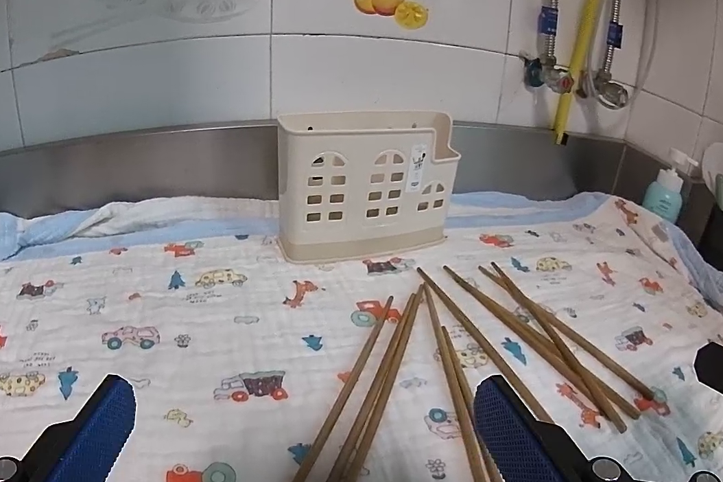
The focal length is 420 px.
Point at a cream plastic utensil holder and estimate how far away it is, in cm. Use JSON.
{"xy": [364, 187], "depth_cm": 40.6}
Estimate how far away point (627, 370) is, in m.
0.301
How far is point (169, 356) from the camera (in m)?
0.323
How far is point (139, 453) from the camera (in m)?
0.245
